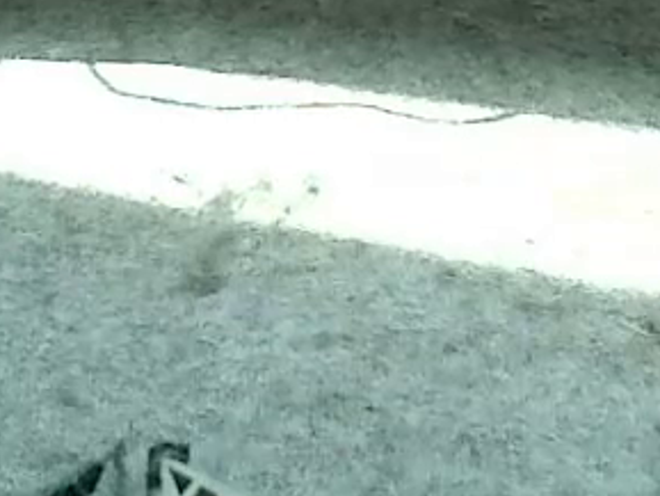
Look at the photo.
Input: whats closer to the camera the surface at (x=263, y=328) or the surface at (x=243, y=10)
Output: surface at (x=263, y=328)
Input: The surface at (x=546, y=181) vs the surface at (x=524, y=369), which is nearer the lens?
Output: surface at (x=524, y=369)
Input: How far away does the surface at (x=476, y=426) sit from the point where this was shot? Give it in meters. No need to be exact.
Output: 0.26
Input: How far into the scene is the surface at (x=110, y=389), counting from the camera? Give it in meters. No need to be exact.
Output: 0.26
